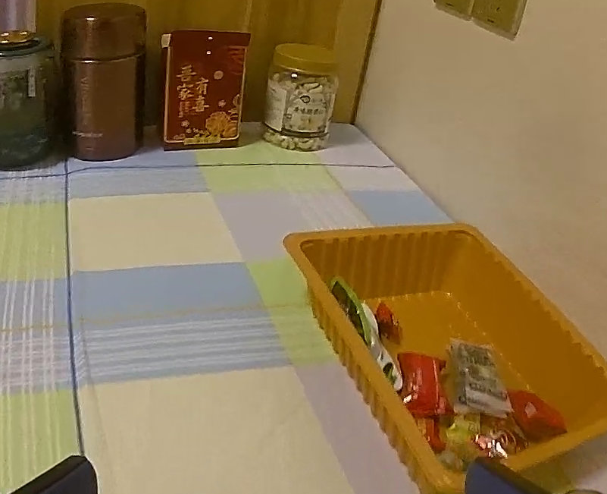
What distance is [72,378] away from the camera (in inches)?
15.74

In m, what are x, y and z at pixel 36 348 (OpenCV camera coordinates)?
(-0.216, 0.078, 0.418)

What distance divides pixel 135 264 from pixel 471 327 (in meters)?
0.332

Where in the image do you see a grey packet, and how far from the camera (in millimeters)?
(476, 376), 427 millimeters

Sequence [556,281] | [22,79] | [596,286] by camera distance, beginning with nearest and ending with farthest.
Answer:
[596,286], [556,281], [22,79]

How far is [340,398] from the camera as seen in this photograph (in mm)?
428

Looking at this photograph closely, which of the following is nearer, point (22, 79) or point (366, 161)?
point (22, 79)

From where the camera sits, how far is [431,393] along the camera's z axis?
0.408 metres

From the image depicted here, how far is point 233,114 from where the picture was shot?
753 millimetres

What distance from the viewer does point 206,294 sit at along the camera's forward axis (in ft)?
1.677

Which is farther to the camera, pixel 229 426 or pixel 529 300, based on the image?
pixel 529 300

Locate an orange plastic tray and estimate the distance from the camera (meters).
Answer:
(579, 347), 0.432 meters

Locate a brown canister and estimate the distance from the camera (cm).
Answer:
(104, 80), 65.5 cm

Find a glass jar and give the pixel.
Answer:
(10, 99)

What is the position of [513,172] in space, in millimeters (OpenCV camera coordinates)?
(237, -89, 610)

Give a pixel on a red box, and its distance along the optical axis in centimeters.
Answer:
[207, 87], 71.6 centimeters

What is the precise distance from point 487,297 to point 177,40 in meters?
0.470

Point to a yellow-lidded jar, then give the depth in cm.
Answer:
(301, 95), 76.5 cm

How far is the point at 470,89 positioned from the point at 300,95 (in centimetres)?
23.1

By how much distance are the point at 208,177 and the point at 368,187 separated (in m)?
0.210

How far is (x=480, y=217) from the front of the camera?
66.9cm

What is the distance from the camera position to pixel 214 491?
1.114 ft

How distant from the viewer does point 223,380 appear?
42.5 centimetres
